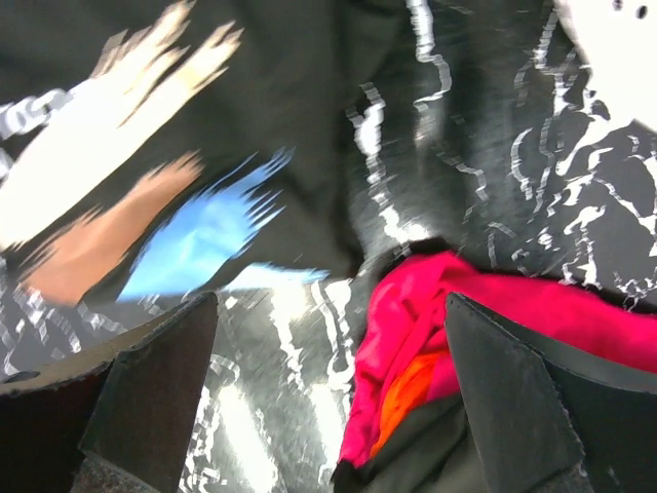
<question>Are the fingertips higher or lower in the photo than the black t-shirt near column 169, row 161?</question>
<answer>Lower.</answer>
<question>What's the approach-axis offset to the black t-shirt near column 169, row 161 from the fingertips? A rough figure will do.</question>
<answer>Roughly 9 cm.</answer>
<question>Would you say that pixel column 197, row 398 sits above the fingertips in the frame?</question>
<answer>No.</answer>
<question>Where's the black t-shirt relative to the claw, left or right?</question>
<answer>Left.</answer>
